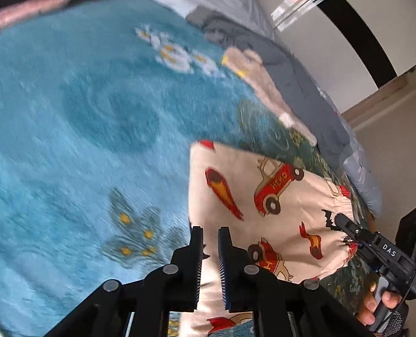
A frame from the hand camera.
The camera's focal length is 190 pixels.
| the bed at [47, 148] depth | 0.14 metres |
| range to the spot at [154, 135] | 0.22 metres |
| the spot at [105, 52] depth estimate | 0.23 metres |
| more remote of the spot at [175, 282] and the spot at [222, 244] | the spot at [222, 244] |
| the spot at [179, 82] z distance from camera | 0.29 metres |
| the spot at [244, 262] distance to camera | 0.08 metres |
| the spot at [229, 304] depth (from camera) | 0.06 metres |
